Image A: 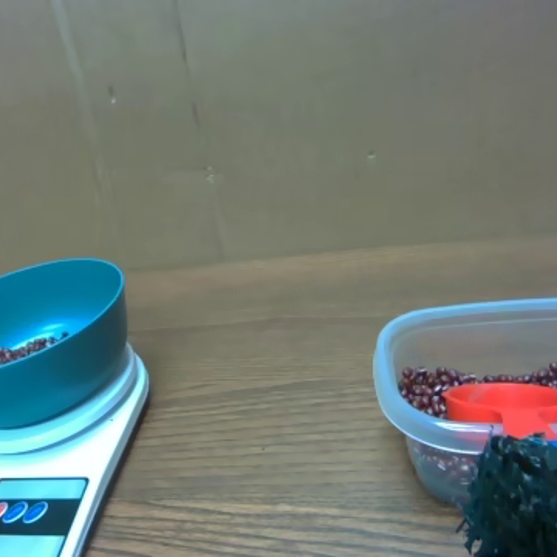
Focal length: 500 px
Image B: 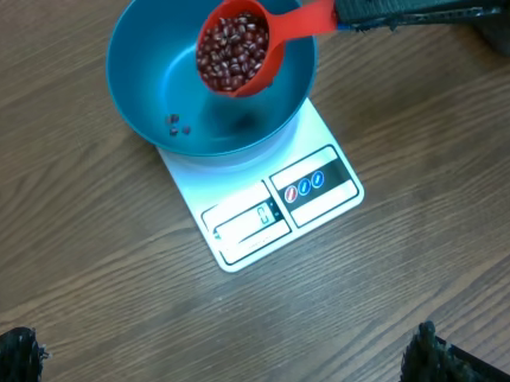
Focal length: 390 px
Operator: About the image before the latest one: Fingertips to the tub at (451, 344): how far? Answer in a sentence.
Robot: I estimate 0.279 m.
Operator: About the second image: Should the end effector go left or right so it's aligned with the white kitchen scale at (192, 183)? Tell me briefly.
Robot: Should be left.
